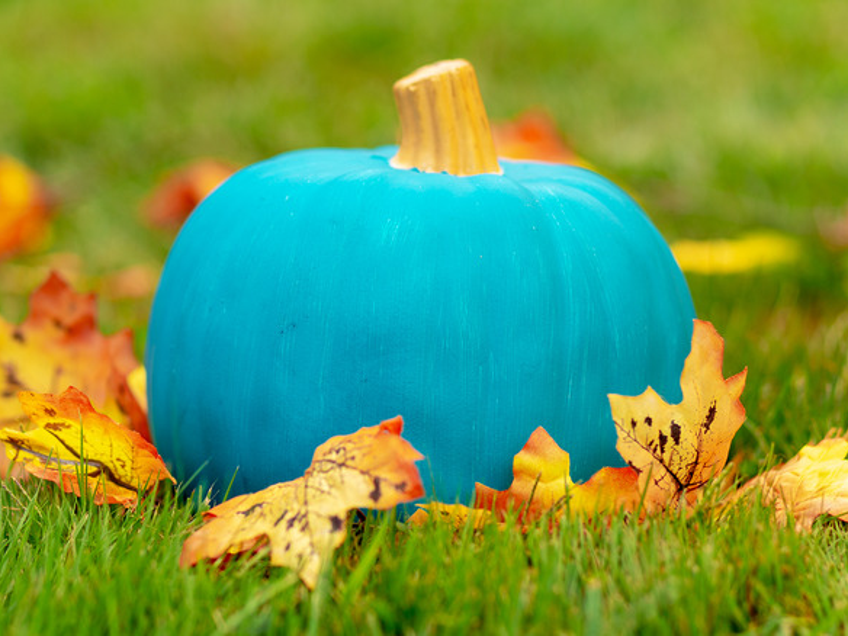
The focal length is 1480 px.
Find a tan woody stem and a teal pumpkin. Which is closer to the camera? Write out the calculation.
Tan woody stem: pixel (443, 122), depth ≈ 63.9 cm
Teal pumpkin: pixel (408, 317), depth ≈ 58.0 cm
Depths: 58.0 < 63.9
Closer to the camera: teal pumpkin
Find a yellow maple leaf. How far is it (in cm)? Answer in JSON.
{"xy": [314, 501], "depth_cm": 55.3}
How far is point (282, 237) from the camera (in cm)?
60.7
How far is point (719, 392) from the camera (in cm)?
59.0
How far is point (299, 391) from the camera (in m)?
0.589
